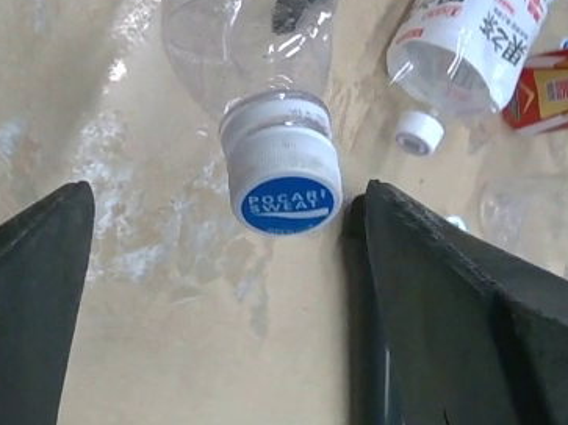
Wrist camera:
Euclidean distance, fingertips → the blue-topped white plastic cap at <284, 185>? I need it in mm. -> 16 mm
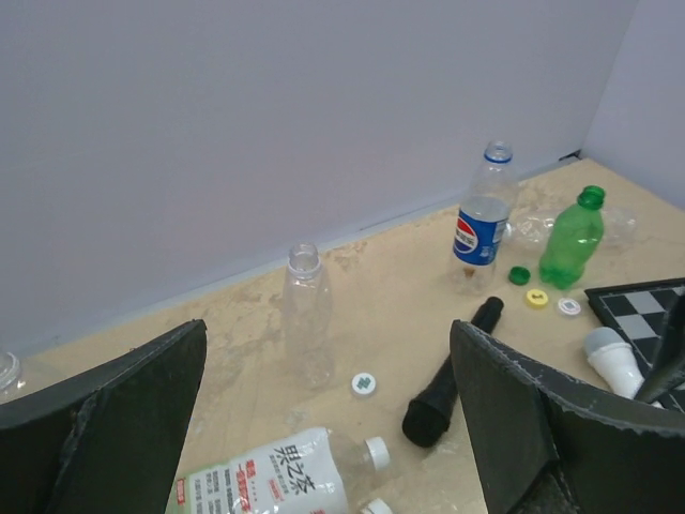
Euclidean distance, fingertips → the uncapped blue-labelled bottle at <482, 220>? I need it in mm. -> 410 mm
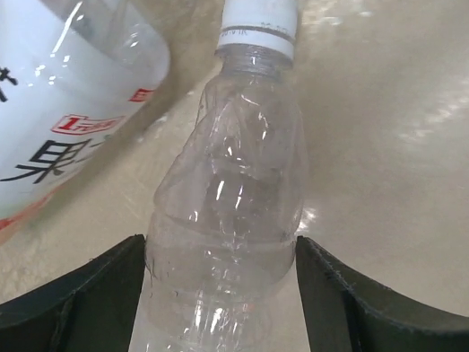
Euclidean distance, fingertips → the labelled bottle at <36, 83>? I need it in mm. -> 88 mm
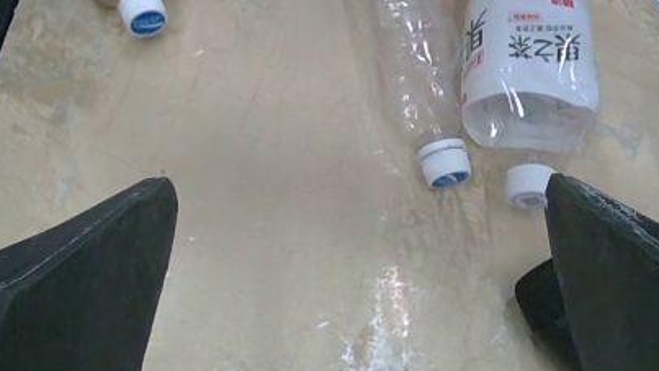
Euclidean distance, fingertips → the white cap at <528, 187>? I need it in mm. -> 248 mm
